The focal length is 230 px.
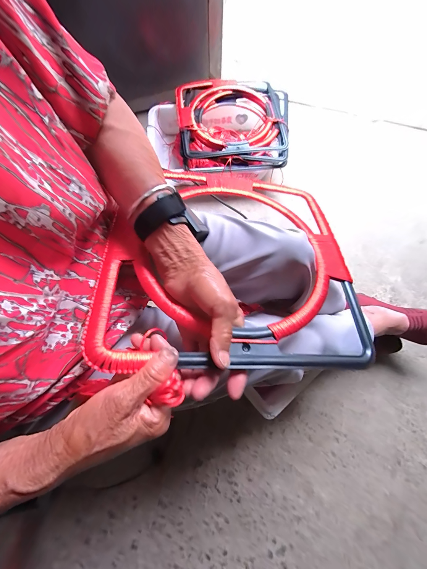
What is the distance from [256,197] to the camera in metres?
0.399

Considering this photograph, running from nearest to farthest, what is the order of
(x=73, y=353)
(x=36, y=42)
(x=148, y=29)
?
(x=36, y=42)
(x=73, y=353)
(x=148, y=29)

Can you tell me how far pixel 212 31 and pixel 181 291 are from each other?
3.477 ft

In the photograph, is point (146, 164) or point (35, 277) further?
point (146, 164)

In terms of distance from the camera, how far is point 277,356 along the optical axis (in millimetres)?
251

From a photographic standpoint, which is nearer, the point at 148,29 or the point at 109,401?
the point at 109,401

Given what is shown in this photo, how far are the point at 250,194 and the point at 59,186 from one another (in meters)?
0.288

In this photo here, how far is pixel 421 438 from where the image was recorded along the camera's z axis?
588 millimetres

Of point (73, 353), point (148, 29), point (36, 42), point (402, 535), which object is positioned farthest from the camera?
point (148, 29)

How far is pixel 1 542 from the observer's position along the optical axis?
1.711ft

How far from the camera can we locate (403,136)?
37.57 inches

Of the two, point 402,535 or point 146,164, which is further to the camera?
point 402,535

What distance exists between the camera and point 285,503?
0.554m

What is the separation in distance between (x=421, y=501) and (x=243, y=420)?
44.9 cm

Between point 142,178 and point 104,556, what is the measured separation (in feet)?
2.611

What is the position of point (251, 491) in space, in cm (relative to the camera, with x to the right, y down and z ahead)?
(9.2, 49.8, 56.1)

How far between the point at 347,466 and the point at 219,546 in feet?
1.155

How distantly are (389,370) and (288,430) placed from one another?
31.6cm

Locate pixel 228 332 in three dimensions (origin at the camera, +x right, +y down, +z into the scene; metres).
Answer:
(0.015, 0.046, 0.224)

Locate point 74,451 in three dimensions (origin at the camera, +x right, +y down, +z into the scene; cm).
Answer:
(-10.6, 12.8, 17.8)

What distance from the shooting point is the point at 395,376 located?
62.4 cm

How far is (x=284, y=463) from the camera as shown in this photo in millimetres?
574

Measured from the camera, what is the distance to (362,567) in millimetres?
517
